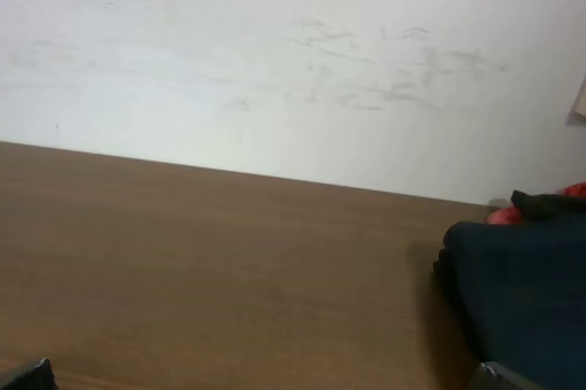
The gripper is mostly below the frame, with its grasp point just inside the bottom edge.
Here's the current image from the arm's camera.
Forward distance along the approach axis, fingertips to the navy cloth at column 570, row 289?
23.8 centimeters

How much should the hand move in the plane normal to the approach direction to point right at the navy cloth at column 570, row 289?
right by 25.7 centimeters, down by 13.1 centimeters

